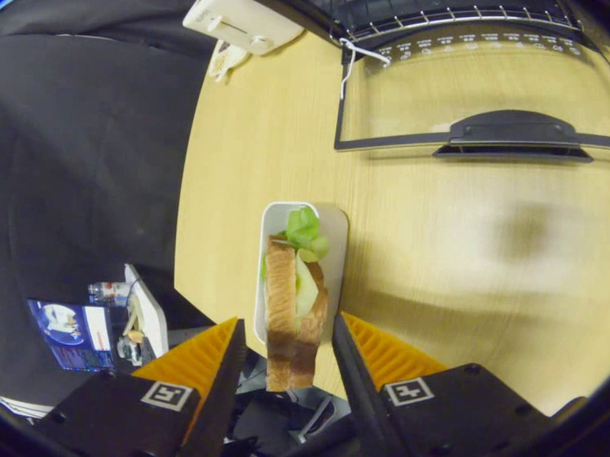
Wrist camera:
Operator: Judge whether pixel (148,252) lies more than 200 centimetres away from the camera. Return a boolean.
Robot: False
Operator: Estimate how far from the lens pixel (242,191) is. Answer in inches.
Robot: The depth of pixel (242,191) is 14.1 inches.
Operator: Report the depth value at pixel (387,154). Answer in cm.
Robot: Seen from the camera, pixel (387,154) lies at a depth of 21.7 centimetres.
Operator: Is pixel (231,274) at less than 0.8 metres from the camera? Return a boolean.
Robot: True
